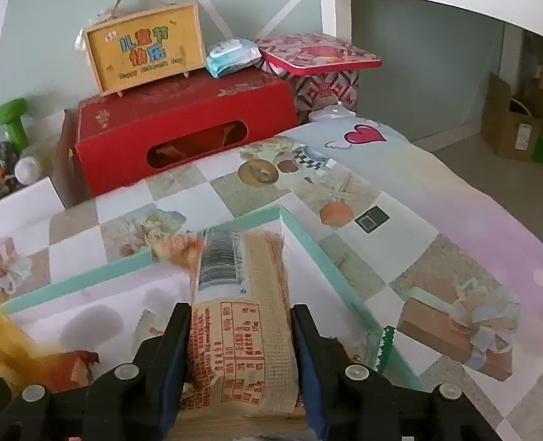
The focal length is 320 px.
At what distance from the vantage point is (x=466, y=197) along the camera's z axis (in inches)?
11.23

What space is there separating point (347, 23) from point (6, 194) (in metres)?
0.753

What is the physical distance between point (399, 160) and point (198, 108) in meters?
0.273

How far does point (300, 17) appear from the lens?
0.645m

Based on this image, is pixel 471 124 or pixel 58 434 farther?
pixel 471 124

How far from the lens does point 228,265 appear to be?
0.113 metres

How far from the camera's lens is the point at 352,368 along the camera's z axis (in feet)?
0.262

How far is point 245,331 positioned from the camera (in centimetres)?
9.4

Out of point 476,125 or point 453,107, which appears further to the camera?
point 476,125

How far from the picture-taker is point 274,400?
83 millimetres

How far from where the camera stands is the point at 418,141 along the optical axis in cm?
112.6

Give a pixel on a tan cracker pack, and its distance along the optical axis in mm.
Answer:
(240, 329), 94 mm

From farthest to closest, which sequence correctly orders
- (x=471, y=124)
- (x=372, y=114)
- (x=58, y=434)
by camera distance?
(x=471, y=124), (x=372, y=114), (x=58, y=434)

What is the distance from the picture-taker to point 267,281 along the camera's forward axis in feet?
0.369

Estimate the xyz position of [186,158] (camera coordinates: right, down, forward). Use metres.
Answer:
(-0.118, -0.087, 0.429)

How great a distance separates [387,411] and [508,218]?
28.9 cm

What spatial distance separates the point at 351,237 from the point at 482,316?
12.3cm

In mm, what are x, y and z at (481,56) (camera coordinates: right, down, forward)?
(942, -711, 1039)
